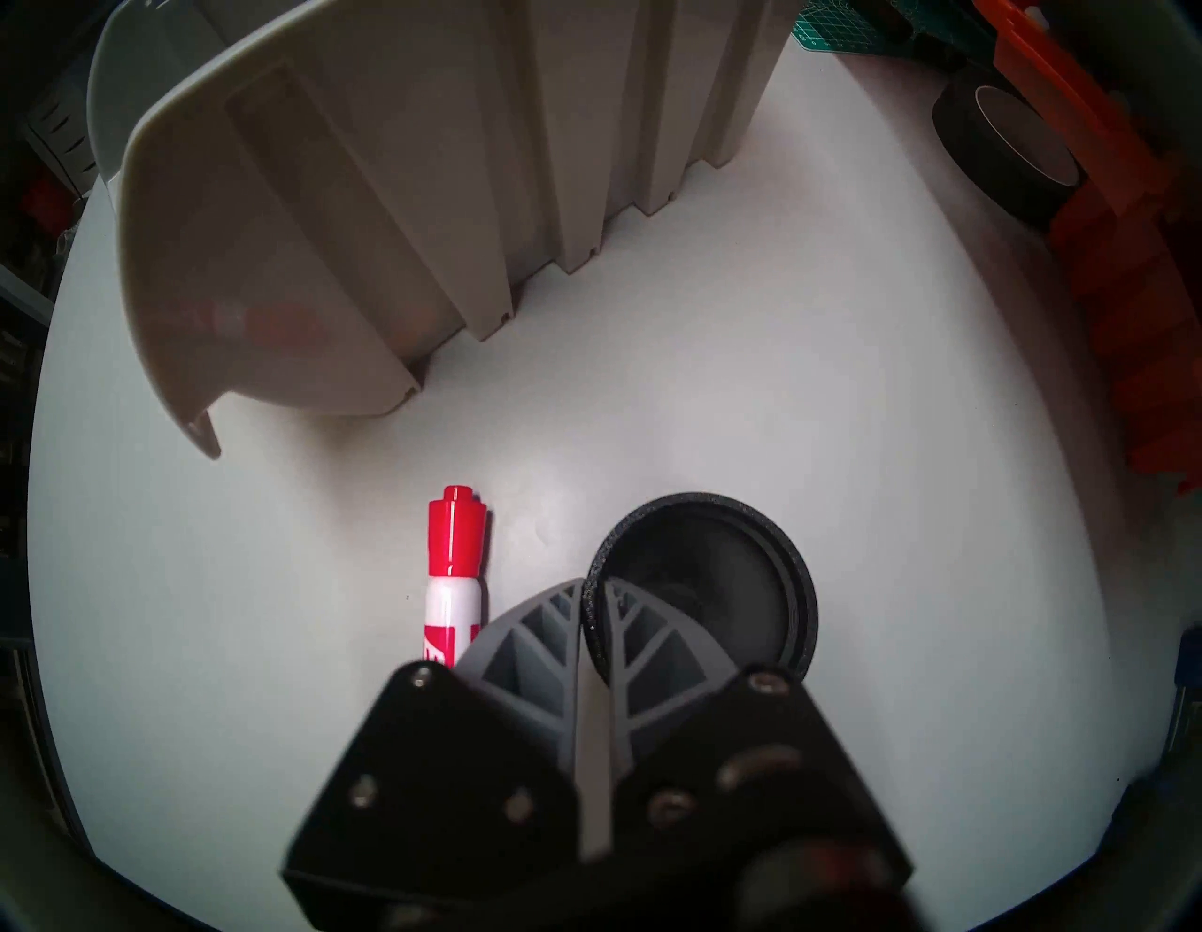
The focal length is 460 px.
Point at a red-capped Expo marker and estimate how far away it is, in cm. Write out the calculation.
Location: (457, 516)
Opposite edges: (429, 575), (477, 577)
Apparent size = sqrt((477 - 429)^2 + (577 - 575)^2) = 48 px
Actual size: about 1.4 cm
Depth = focal length * actual size / apparent size = 460 * 1.4 / 48 = 13.4 cm
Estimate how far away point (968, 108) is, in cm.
18.6
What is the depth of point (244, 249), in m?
0.073
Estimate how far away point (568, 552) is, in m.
0.151
